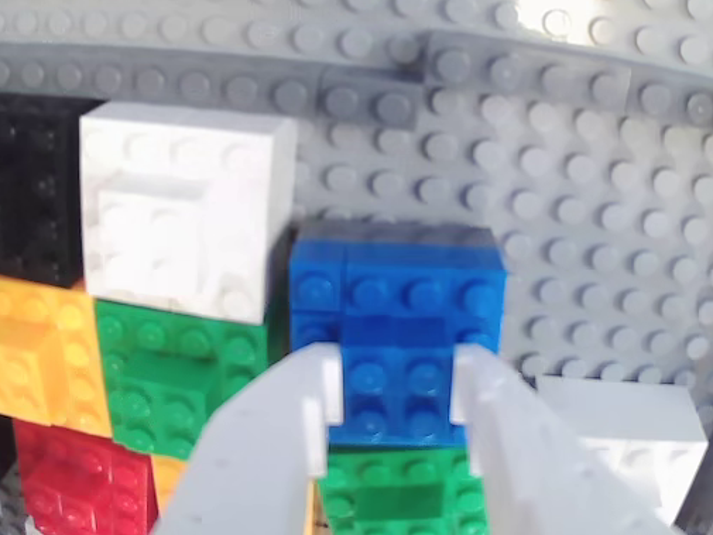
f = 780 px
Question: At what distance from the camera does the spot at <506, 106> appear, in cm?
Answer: 12.5 centimetres

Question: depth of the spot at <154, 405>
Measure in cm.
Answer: 12.4 centimetres

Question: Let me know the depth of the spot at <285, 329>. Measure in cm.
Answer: 14.1 centimetres

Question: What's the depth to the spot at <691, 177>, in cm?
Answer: 12.6 centimetres

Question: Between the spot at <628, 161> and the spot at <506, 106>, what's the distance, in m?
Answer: 0.024 metres

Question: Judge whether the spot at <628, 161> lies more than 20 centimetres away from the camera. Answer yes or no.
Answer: no

